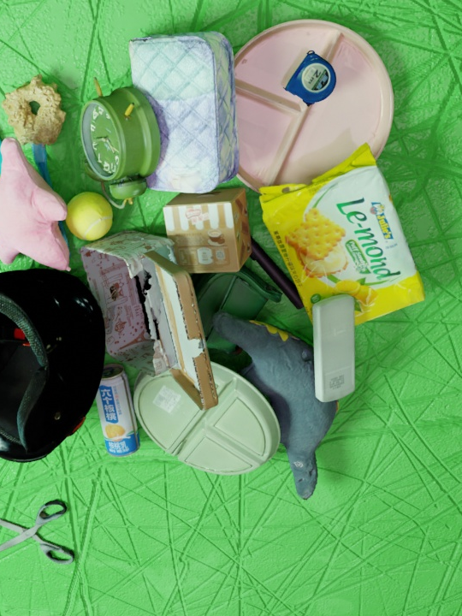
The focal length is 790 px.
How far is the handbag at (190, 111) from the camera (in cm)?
98.9
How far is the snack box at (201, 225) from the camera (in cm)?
104.4
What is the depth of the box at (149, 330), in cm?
100.7
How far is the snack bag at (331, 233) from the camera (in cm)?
104.2
